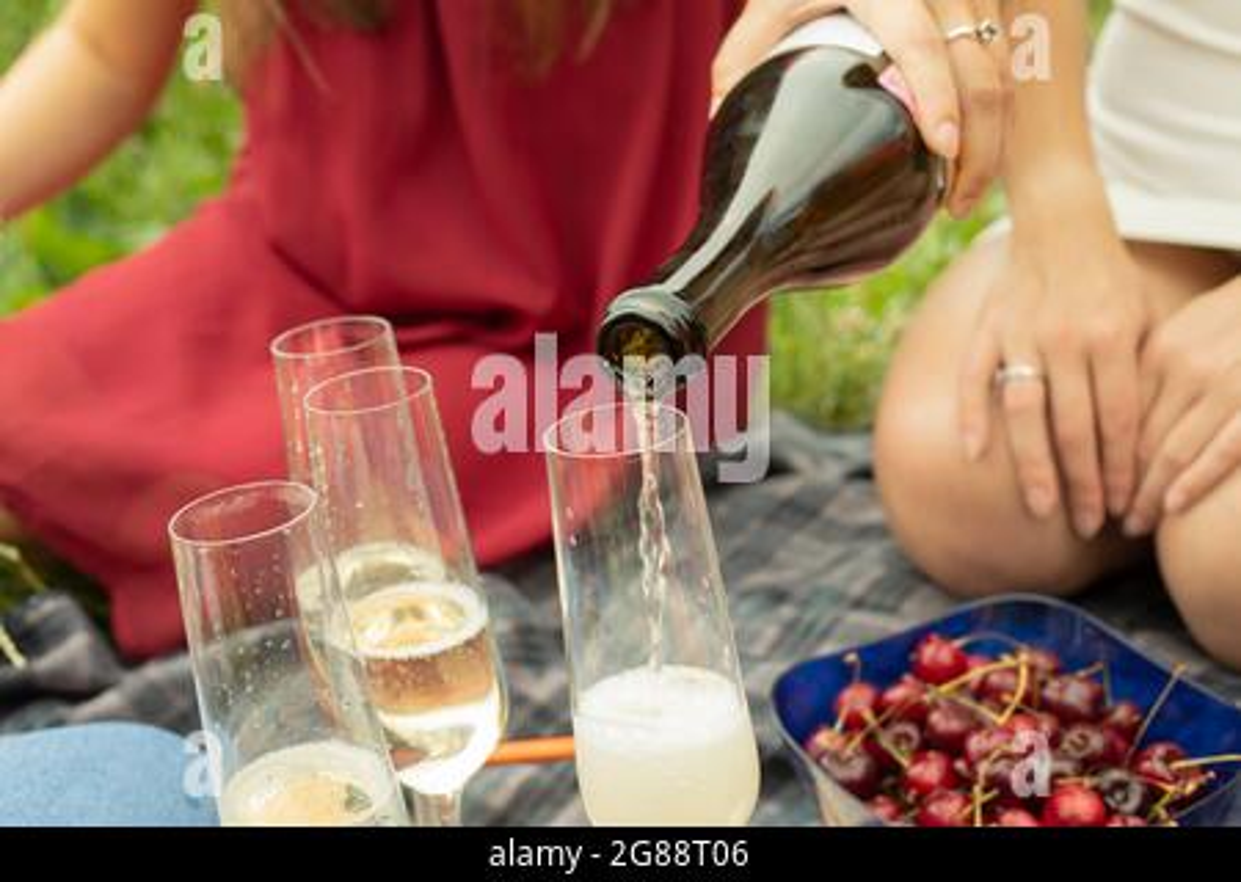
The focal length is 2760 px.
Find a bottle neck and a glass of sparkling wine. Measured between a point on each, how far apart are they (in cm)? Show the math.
Bottle neck: at (652, 326), depth: about 82.8 cm
Glass of sparkling wine: at (409, 577), depth: about 87.7 cm
Gap across the image: about 10.9 cm
Depth gap = 87.7 - 82.8 = 4.9 cm
Straight-line distance = sqrt(gap across the image^2 + depth gap^2) = sqrt(10.9^2 + 4.9^2) = 12.0 cm
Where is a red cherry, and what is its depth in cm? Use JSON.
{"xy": [1165, 767], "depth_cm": 100.3}
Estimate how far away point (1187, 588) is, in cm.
112.4
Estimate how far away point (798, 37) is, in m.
0.950
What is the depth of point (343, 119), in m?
1.275
